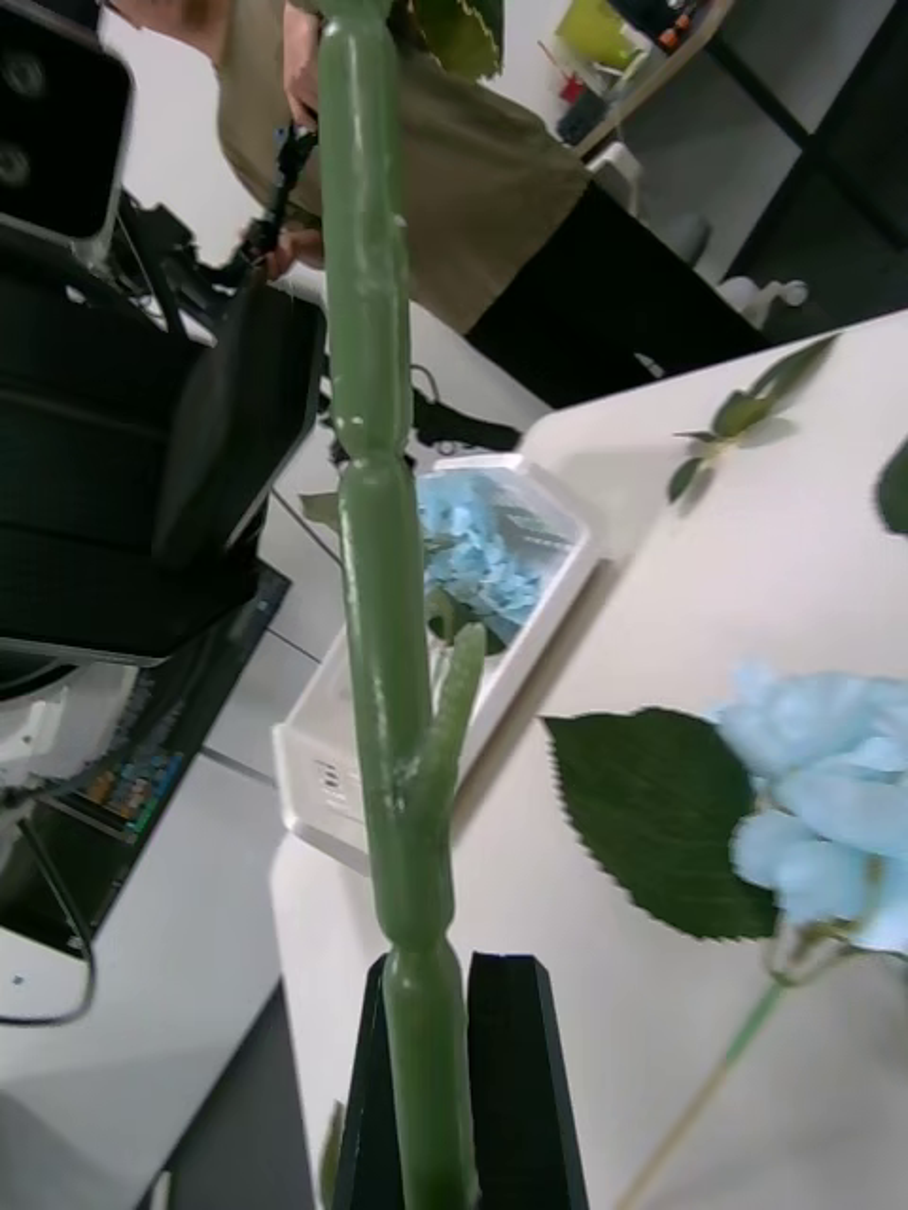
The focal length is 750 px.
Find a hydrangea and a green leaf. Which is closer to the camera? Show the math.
Hydrangea: pixel (833, 770), depth ≈ 22.7 cm
Green leaf: pixel (666, 808), depth ≈ 26.8 cm
Comparison: 22.7 < 26.8
Closer: hydrangea
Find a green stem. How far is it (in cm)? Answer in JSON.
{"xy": [774, 993], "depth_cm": 31.0}
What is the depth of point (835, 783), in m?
0.22
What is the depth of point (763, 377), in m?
0.57
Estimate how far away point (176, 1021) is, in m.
2.51
